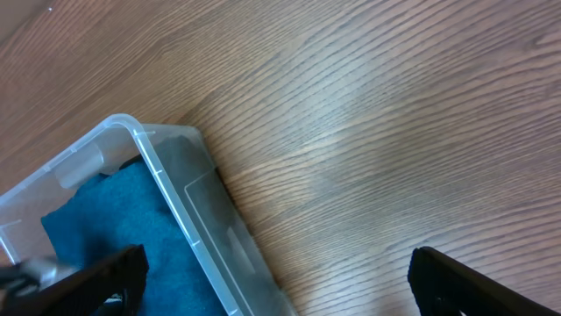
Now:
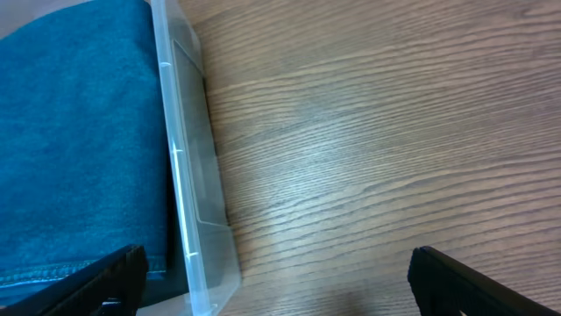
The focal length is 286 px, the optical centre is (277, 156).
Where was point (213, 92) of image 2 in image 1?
[229, 180]
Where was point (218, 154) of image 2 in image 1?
[253, 234]
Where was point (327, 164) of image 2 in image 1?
[349, 231]
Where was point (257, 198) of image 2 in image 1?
[297, 265]
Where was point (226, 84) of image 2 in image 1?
[239, 170]
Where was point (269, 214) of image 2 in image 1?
[310, 276]
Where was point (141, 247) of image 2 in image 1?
on the gripper
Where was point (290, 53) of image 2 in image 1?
[290, 130]
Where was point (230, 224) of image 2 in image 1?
[280, 286]
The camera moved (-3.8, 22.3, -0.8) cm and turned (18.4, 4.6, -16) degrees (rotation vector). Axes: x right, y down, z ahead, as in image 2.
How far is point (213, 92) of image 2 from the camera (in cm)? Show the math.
Match in image 1: (229, 180)
Lens distortion: small
With the camera's turn undone = (229, 180) rotated by (-18.4, -4.6, 16) degrees = (182, 259)
Disparity in y = 259 - 92 = 167 px
Pixels from centre = 259 - 156 = 103 px
Depth = (focal length * move down - pixels from centre * move ahead) / disparity = (286 * 22.3 - 103 * (-0.8)) / 167 = (6377.8 - (-82.4)) / 167 = 6460.2 / 167 = 38.7 cm
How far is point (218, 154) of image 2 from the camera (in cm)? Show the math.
Match in image 1: (253, 234)
Lens distortion: small
With the camera's turn undone = (253, 234) rotated by (-18.4, -4.6, 16) degrees = (186, 331)
Disparity in y = 331 - 154 = 177 px
Pixels from centre = 331 - 156 = 175 px
Depth = (focal length * move down - pixels from centre * move ahead) / disparity = (286 * 22.3 - 175 * (-0.8)) / 177 = (6377.8 - (-140)) / 177 = 6517.8 / 177 = 36.8 cm
